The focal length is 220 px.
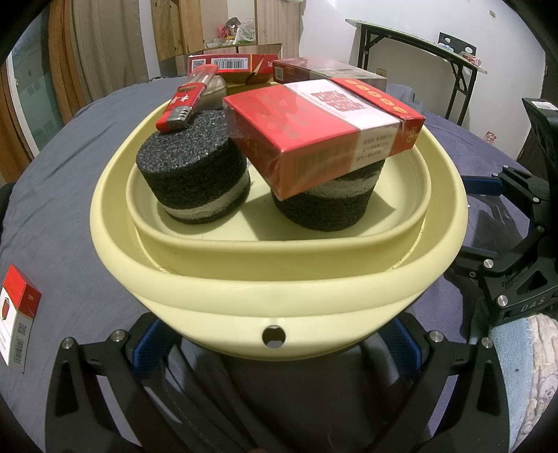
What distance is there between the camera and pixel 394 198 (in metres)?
0.130

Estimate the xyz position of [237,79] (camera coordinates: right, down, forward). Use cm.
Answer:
(-3.7, -15.0, 16.9)

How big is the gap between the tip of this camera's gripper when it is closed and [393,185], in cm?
11.0

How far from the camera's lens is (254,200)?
0.131 m

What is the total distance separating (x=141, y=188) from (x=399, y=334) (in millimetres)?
168

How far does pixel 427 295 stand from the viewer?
0.333 feet

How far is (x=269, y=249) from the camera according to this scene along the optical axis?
76 mm

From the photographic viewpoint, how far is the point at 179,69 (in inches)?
51.36

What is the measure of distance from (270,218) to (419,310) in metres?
0.104

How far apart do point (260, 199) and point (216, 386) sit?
0.107 meters

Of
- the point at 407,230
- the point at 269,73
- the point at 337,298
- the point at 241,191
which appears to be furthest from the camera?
the point at 269,73

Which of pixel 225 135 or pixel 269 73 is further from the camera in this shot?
pixel 269 73

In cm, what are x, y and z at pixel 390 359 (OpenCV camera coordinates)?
(5.4, 5.9, 7.7)

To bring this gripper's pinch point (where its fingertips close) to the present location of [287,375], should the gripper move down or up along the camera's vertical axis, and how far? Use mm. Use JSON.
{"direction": "down", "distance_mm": 28}

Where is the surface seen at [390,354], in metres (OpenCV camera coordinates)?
(0.054, 0.057, 0.079)

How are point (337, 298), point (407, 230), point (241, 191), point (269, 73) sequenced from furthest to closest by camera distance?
point (269, 73), point (241, 191), point (407, 230), point (337, 298)

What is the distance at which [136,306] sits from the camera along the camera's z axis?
97 mm

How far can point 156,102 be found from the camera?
259mm

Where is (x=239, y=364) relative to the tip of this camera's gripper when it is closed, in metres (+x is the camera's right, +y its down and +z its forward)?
(-0.016, 0.025, -0.048)

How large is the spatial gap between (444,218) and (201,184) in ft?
0.434

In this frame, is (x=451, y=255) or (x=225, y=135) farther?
(x=225, y=135)

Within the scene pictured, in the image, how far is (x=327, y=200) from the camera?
0.326 ft

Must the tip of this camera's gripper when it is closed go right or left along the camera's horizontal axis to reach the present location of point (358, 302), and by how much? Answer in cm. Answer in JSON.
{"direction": "right", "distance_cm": 2.7}

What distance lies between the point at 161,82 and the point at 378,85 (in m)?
0.453

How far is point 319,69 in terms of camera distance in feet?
0.396

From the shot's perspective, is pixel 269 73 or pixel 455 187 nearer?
pixel 455 187

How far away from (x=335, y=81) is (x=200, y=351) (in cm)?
15.6
